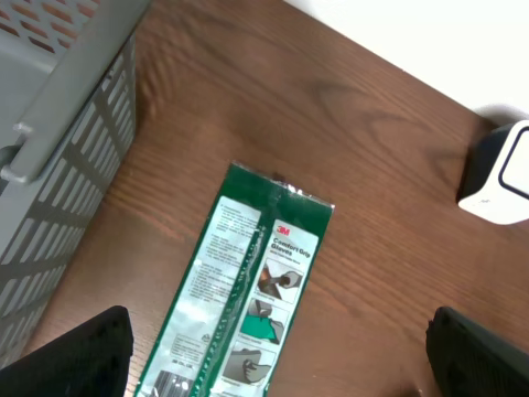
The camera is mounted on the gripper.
Measured at the fingertips, my distance to the green packet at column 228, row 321 is 32.1cm.
The remaining forward travel before the fingers are even with the grey basket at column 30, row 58 is 32.9cm.
From the wrist cam's viewpoint, getting the tool on the grey basket means going up.
In the photo, the grey basket is found to the left of the gripper.
